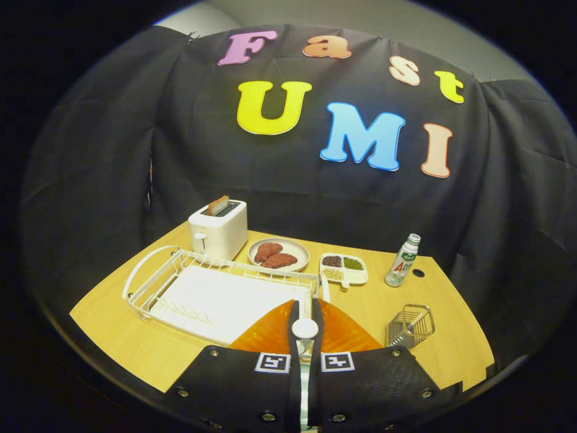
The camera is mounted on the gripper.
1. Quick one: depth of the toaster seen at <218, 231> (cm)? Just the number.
49.0
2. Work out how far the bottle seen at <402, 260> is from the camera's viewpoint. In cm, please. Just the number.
47.4
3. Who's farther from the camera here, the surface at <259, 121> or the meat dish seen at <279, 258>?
surface at <259, 121>
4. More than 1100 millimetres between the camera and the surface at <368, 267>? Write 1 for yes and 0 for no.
0
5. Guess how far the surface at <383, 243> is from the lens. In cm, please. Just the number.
86.5
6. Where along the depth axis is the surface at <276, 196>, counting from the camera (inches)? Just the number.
33.2
